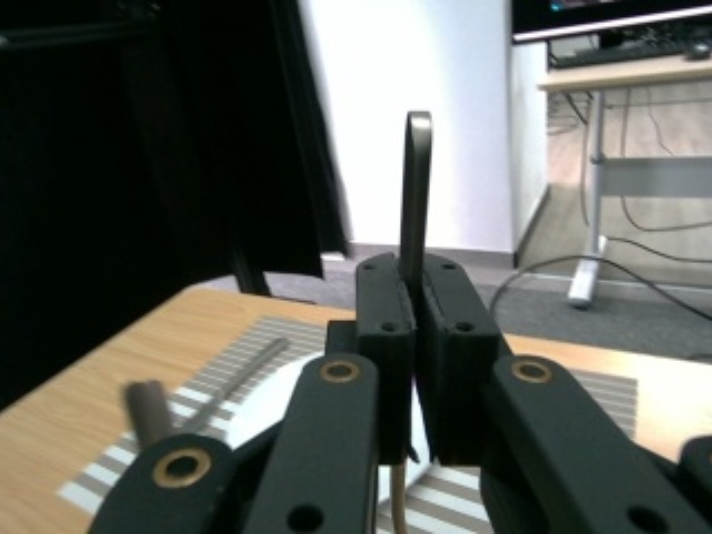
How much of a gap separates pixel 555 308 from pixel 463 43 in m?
0.920

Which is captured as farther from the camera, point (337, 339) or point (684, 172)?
point (684, 172)

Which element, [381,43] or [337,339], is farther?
[381,43]

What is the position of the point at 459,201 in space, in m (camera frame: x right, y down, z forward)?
(0.390, -0.248, 1.818)

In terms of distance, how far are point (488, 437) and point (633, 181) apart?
1.809 metres

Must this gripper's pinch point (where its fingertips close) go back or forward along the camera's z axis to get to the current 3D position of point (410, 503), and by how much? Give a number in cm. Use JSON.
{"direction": "forward", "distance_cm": 25.0}

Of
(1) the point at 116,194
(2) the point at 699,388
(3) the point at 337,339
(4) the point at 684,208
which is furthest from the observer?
(4) the point at 684,208

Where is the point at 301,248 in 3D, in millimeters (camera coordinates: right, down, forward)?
(-179, -63, 1606)

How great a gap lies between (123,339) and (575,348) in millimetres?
566

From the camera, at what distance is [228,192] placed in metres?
1.583

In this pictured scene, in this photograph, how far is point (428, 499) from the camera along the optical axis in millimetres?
362

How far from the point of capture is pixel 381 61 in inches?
66.85

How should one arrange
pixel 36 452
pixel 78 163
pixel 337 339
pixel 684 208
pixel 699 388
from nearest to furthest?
pixel 337 339 → pixel 699 388 → pixel 36 452 → pixel 78 163 → pixel 684 208

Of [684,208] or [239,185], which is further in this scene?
[684,208]

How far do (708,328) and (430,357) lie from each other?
5.439ft

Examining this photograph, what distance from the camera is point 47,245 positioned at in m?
1.234

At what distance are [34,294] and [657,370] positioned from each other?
1.335m

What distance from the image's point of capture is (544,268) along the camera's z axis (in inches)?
71.13

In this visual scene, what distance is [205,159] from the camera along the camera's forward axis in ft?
5.057

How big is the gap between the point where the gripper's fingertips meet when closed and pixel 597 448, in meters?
0.061

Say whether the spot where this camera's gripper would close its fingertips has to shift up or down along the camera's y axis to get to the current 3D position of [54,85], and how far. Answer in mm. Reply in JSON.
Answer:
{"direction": "up", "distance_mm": 458}

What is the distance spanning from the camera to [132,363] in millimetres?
605

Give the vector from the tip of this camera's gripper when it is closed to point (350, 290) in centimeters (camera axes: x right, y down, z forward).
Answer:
(-3.2, 8.5, 179.8)

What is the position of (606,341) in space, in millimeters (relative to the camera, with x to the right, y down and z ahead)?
(740, 220, 1413)

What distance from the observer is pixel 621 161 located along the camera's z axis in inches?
62.75

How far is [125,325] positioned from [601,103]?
160.3 cm

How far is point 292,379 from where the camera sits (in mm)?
499
